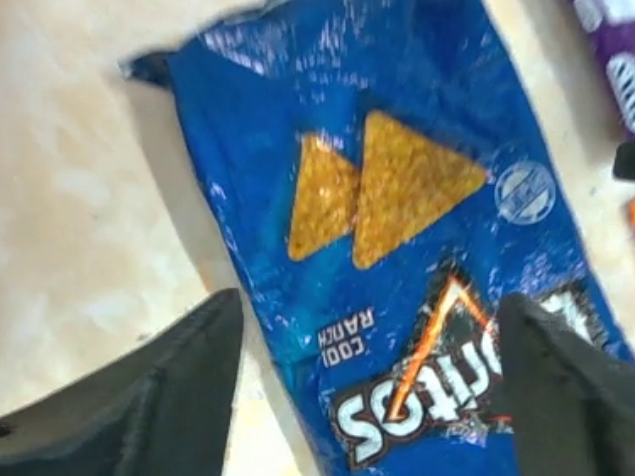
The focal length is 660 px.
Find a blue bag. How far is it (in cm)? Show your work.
Pixel: (371, 78)
Edges: (274, 357), (571, 218)
Size in the image = √((571 − 274)² + (357 − 218)²) = 328 px
True size ≈ 15.5 cm
Depth = focal length × true size ÷ size in the image = 660 × 15.5 ÷ 328 = 31.2 cm
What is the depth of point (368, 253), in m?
0.310
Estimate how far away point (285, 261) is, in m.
0.293
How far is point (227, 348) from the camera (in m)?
0.145
